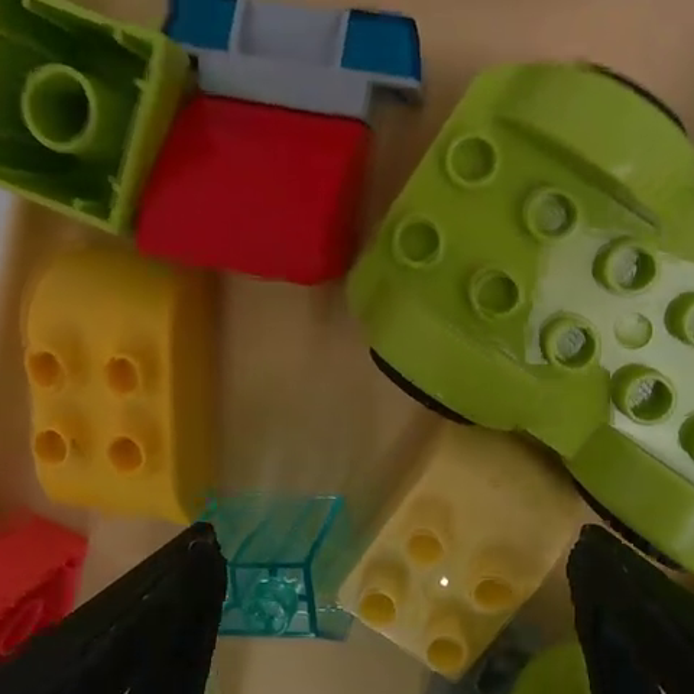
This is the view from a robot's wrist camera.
Is the red block near (255,188) situated within 10 cm of the tips of the gripper's fingers, straight-line? Yes.
To place the deeper yellow block near (113,383) at the red block near (255,188), which direction across the image would it travel, left or right? Right.
Looking at the picture, would you say the pale yellow block near (437,555) is left or right of the deeper yellow block near (113,383)? Right.
To put the deeper yellow block near (113,383) at the pale yellow block near (437,555), which way in the frame must it move? Answer with up or down. Down.
